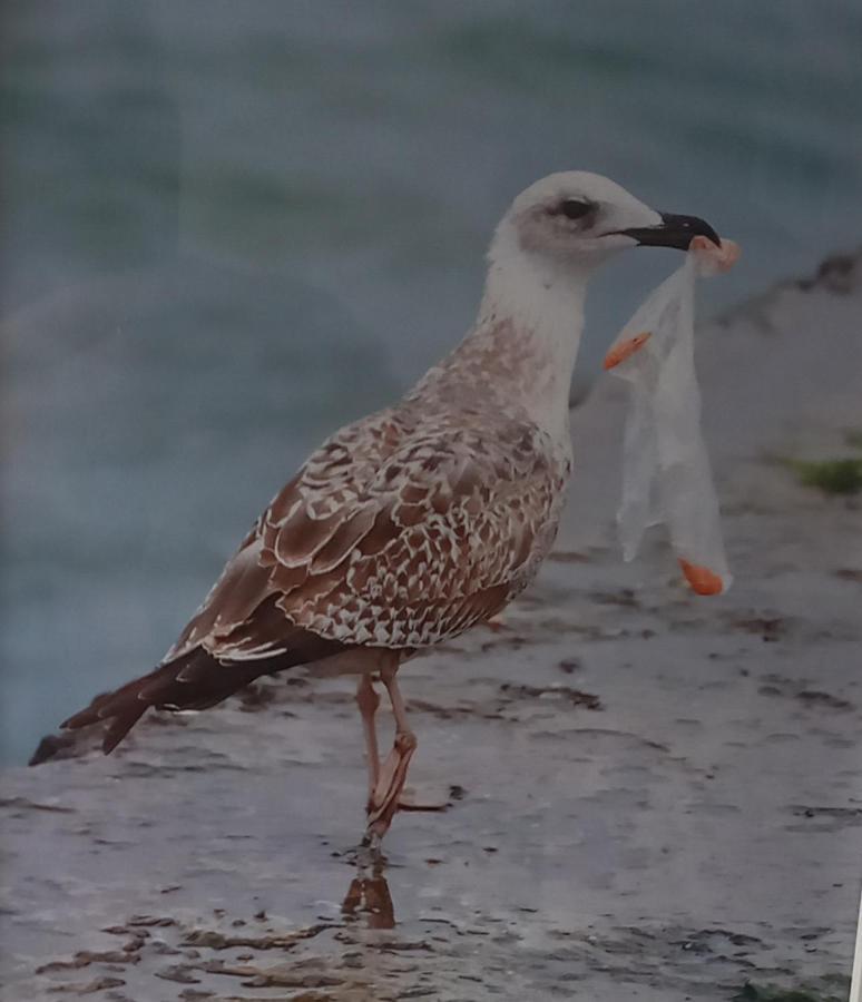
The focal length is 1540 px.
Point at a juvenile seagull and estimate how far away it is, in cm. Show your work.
Location: (419, 492)
Endpoints: (107, 750), (642, 203)
Span in pixels = √((642 - 107)² + (750 - 203)²) = 765 px
Real span ≈ 44.4 cm
Depth = focal length × real span / span in pixels = 1540 × 44.4 / 765 = 89.4 cm
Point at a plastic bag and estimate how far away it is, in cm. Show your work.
Location: (672, 424)
Endpoints: (692, 241), (698, 591)
Span in pixels = √((698 - 692)² + (591 - 241)²) = 350 px
Real span ≈ 21.1 cm
Depth = focal length × real span / span in pixels = 1540 × 21.1 / 350 = 92.8 cm
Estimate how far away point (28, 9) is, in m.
0.860
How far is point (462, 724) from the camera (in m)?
0.908
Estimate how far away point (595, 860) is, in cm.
91.7
